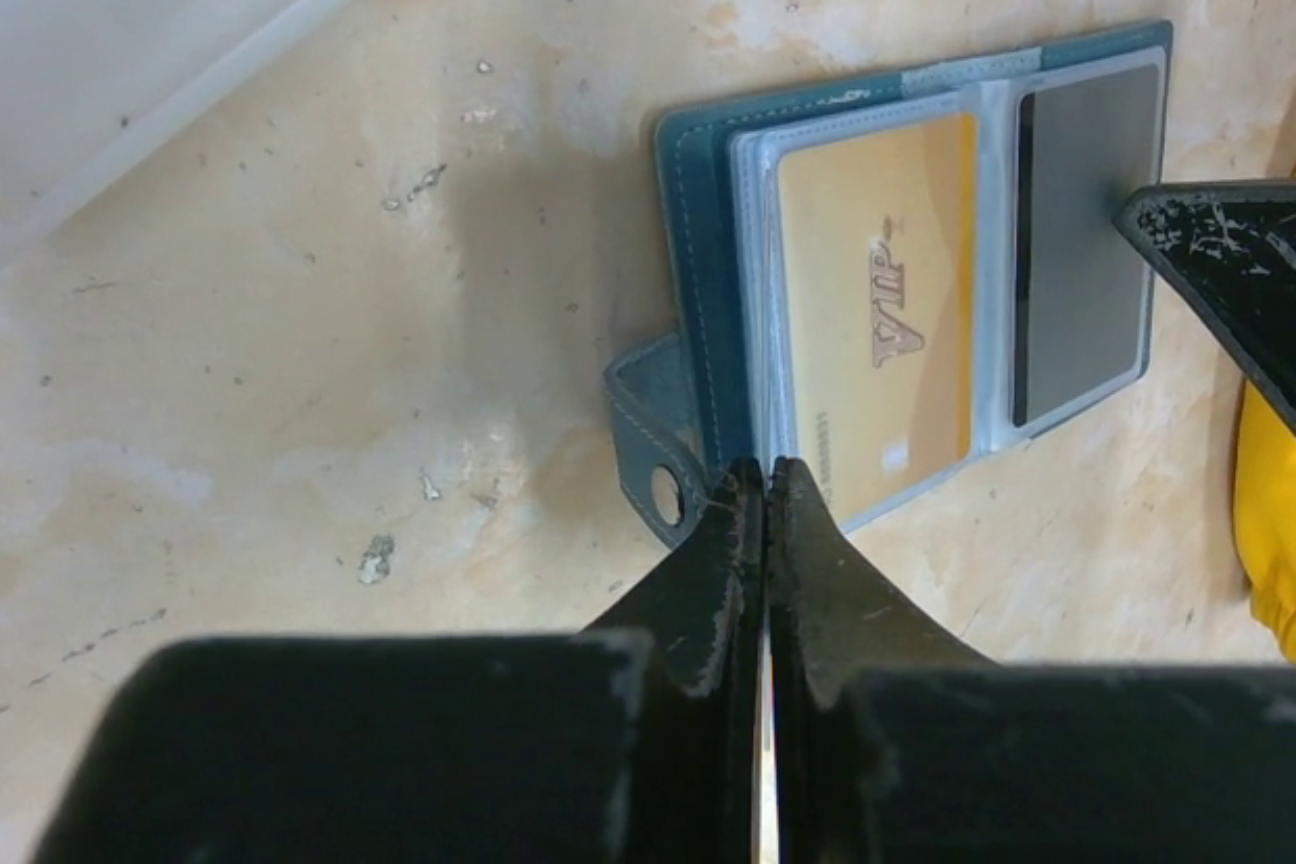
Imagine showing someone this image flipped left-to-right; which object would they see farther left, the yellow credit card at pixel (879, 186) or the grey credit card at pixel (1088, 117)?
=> the grey credit card
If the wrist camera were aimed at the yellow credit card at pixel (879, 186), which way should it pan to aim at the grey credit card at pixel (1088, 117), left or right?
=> right
